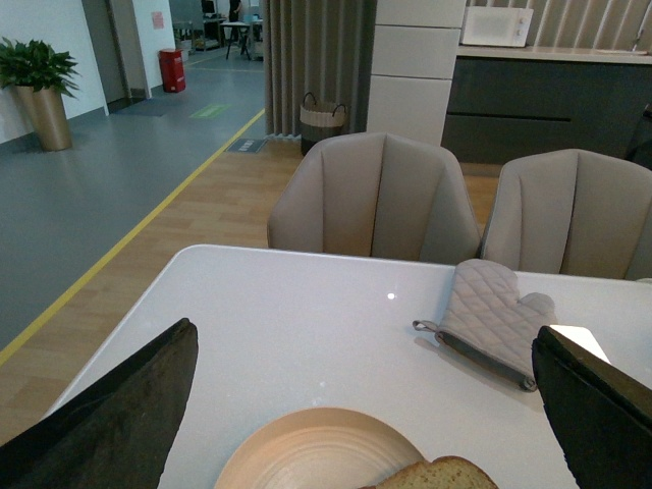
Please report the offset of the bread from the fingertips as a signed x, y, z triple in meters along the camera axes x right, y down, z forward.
0.108, 0.189, 0.279
